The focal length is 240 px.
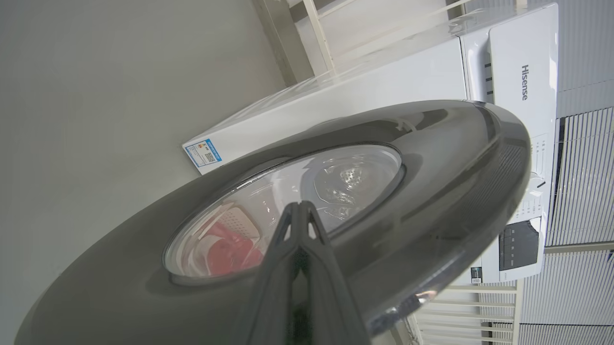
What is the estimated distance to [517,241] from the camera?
0.463m

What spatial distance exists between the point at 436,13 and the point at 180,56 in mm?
977

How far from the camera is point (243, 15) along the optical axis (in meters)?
0.989

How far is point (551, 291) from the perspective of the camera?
4.137ft

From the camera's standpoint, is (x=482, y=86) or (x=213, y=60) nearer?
(x=482, y=86)

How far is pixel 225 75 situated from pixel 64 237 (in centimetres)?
64.9

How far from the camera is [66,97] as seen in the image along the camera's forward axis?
45.0 centimetres

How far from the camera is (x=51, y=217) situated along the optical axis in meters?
0.402

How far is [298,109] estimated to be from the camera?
1.521 ft

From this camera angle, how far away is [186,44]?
0.723 metres

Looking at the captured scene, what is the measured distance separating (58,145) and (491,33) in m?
0.754

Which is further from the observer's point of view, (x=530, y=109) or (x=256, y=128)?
(x=256, y=128)

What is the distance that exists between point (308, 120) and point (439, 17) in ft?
2.872

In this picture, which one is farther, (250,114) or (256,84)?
(256,84)

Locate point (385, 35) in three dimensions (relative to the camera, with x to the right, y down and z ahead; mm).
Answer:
(350, -580, 1021)

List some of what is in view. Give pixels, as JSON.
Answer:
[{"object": "door", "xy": [431, 158]}]

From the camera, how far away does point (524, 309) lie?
54.22 inches

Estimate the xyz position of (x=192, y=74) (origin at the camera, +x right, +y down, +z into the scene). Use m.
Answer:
(-0.356, -0.288, 0.720)
